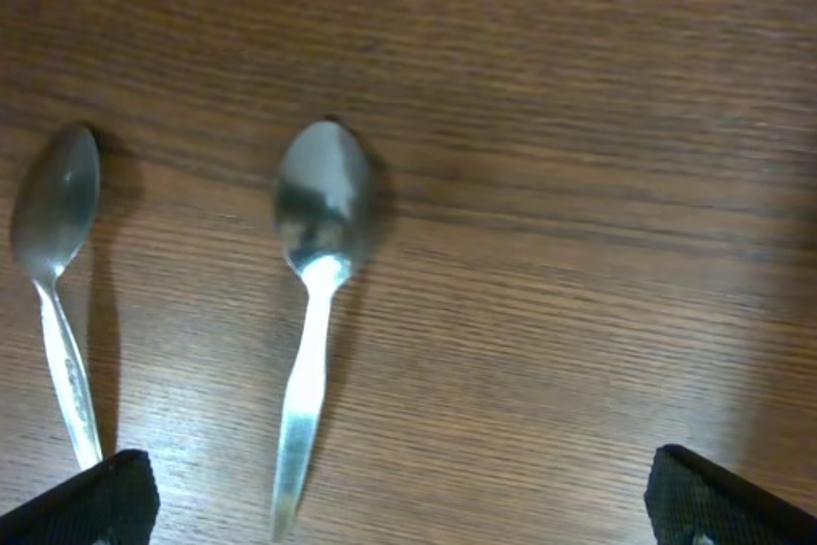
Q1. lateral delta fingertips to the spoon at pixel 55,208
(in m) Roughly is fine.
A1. left by 0.09

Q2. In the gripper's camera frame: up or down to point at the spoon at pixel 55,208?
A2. up

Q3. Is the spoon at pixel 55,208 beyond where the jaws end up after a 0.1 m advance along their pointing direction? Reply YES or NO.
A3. NO

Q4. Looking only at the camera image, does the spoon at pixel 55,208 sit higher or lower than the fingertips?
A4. higher

